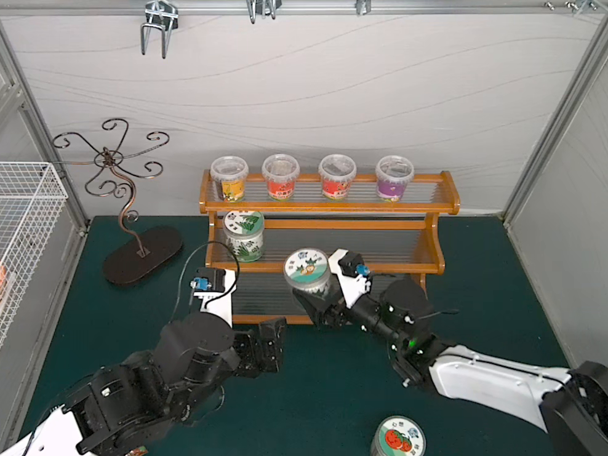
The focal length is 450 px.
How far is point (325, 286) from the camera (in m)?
0.798
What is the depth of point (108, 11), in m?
0.819
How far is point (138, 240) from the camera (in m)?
1.114
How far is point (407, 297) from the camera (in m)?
0.658
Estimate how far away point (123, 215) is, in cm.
101.7
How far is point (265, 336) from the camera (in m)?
0.580
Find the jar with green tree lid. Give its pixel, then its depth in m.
(244, 228), 0.895 m
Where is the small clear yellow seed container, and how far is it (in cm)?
(229, 172), 82.8 cm
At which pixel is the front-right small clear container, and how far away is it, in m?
(394, 172), 0.842 m
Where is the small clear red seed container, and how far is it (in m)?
(280, 172), 0.837 m
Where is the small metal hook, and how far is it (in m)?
(362, 0), 0.804 m
